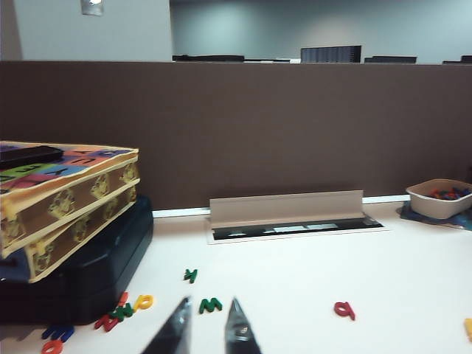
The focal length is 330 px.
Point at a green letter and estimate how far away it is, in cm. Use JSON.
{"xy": [210, 304], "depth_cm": 47.4}
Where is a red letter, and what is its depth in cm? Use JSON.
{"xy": [344, 310], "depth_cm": 46.2}
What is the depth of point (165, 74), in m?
0.67
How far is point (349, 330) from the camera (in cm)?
43.1
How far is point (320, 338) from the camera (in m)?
0.42
